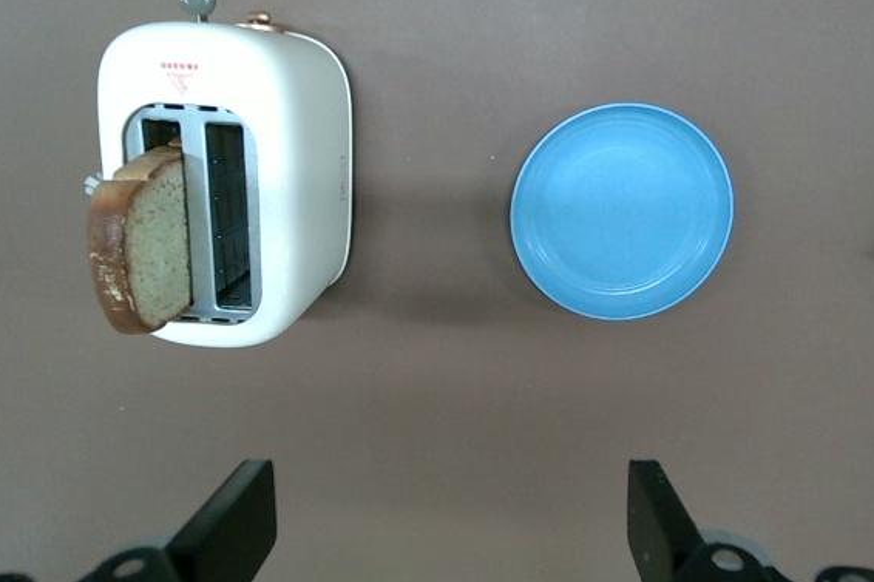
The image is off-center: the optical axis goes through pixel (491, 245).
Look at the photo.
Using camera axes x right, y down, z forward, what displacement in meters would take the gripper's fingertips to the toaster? -0.142, -0.159, 0.214
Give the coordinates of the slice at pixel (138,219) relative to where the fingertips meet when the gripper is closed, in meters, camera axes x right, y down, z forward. -0.195, -0.078, 0.181
